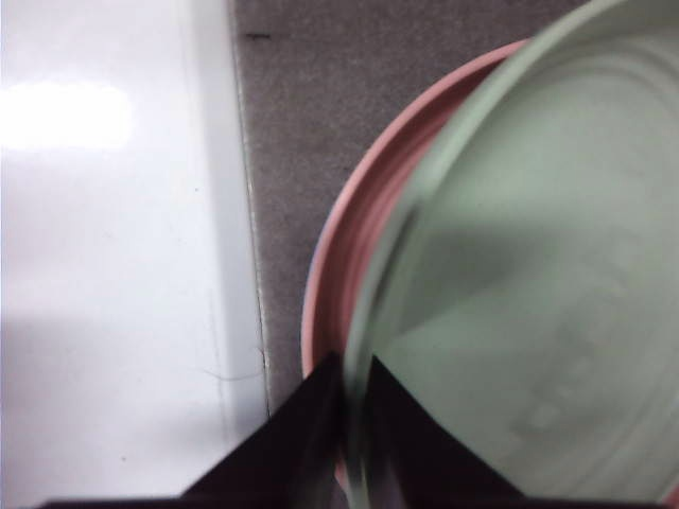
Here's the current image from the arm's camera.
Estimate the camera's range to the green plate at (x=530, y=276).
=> 6.0 inches
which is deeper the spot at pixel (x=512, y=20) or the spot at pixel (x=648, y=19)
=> the spot at pixel (x=512, y=20)
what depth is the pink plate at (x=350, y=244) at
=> 6.5 inches
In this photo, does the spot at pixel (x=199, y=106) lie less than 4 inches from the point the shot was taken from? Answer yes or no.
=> no
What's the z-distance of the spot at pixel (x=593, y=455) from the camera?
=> 6.8 inches
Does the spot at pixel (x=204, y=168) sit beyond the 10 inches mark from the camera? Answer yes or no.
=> no
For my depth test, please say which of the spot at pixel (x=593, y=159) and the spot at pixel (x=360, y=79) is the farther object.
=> the spot at pixel (x=360, y=79)
